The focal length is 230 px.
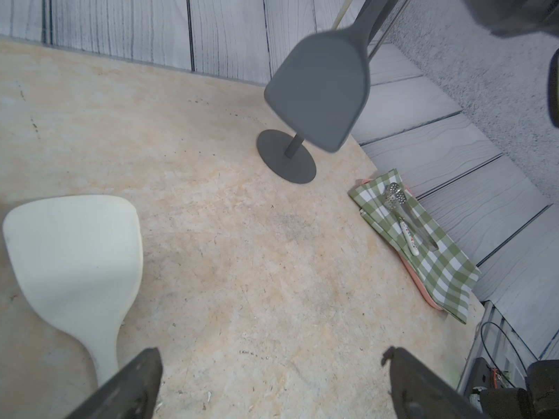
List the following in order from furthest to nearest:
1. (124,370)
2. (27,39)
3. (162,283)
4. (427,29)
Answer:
(427,29) → (27,39) → (162,283) → (124,370)

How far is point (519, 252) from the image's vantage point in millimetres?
552

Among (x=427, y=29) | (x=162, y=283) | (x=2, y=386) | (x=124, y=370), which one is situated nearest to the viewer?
(x=124, y=370)

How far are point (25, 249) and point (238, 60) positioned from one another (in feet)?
1.708

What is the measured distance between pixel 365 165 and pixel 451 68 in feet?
0.872

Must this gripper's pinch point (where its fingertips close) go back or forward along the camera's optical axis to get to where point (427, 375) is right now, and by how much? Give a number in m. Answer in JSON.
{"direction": "back", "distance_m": 0.017}

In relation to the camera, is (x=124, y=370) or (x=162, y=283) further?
(x=162, y=283)

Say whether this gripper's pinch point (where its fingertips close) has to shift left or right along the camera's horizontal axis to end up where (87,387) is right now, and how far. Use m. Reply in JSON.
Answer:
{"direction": "left", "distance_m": 0.145}

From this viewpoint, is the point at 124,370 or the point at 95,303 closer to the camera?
the point at 124,370

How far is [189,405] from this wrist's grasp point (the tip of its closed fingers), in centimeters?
16.5

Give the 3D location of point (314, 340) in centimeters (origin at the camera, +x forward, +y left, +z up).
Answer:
(29.1, -4.3, -15.6)

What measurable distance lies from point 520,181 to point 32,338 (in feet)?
2.656

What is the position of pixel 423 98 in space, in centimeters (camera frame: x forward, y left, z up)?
(62.9, -36.2, 26.1)

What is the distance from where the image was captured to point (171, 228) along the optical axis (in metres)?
0.273

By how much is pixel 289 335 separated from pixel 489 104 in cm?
63.3

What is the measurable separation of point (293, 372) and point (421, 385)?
0.223 metres

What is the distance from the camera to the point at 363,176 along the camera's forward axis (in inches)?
24.22

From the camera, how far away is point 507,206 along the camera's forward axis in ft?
1.817

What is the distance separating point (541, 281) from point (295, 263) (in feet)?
1.926

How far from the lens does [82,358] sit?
17.5cm

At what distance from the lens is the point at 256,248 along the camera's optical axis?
322 millimetres

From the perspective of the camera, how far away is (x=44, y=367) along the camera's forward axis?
0.162m

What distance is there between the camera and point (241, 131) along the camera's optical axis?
0.452 metres

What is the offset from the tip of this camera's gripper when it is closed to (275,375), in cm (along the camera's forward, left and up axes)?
(15.3, 0.0, -11.3)

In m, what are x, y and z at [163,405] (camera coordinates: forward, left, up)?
(0.185, 0.099, -0.155)

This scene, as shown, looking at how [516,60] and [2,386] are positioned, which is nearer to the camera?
[2,386]

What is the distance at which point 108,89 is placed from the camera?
33.9 centimetres
